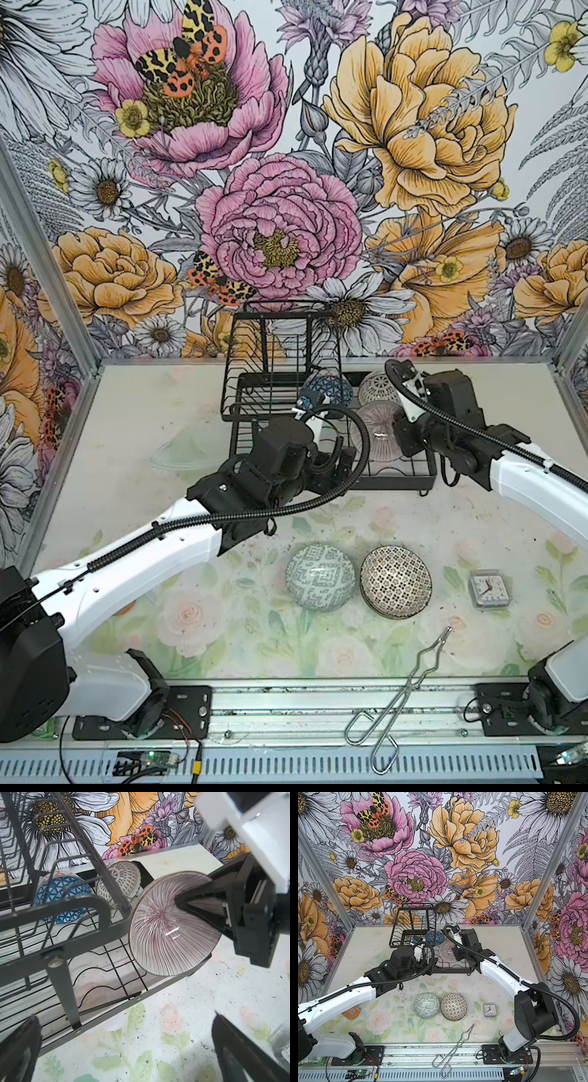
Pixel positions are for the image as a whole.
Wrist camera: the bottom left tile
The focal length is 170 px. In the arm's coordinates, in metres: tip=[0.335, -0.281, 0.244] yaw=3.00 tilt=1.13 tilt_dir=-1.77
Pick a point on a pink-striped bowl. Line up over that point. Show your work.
Pink-striped bowl: at (170, 939)
Where the gripper would land: (107, 1057)
Error right in the picture ≈ 0.071 m
Error up in the picture ≈ 0.113 m
Picture right, in the arm's axes = (cos(yaw), sin(yaw)) = (cos(3.00), sin(3.00)) = (-0.990, 0.141)
Picture up, in the arm's axes = (-sin(yaw), cos(yaw)) = (-0.141, -0.990)
Move = error right · picture right + error up · picture up = 0.071 · (-0.990, 0.141) + 0.113 · (-0.141, -0.990) = (-0.086, -0.102) m
Target = tip + move = (0.335, -0.281) + (-0.086, -0.102) = (0.249, -0.383) m
Distance to move = √((-0.086)² + (-0.102)²) = 0.133 m
Lined up to begin with (within 0.02 m)? 0.133 ≥ 0.02, so no
